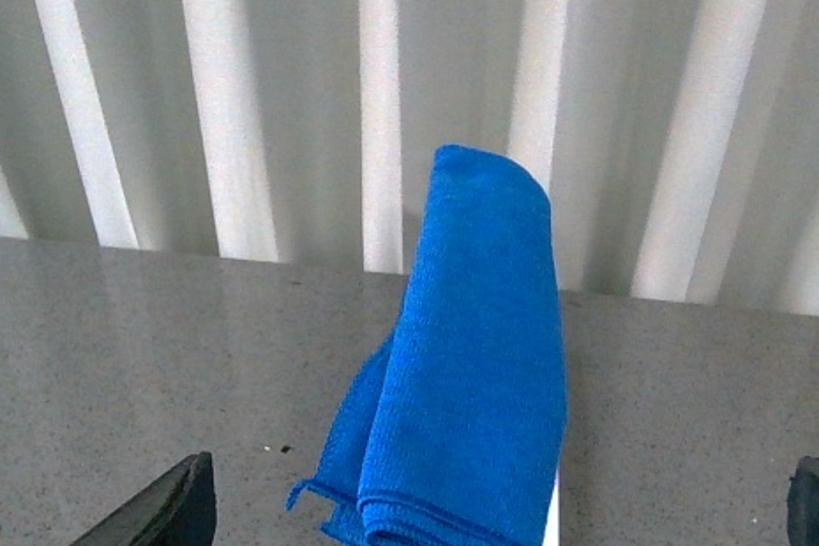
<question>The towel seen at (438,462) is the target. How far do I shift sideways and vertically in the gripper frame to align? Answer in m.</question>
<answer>left: 0.005 meters, down: 0.148 meters</answer>
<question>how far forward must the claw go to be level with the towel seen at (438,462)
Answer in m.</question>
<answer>about 0.181 meters</answer>
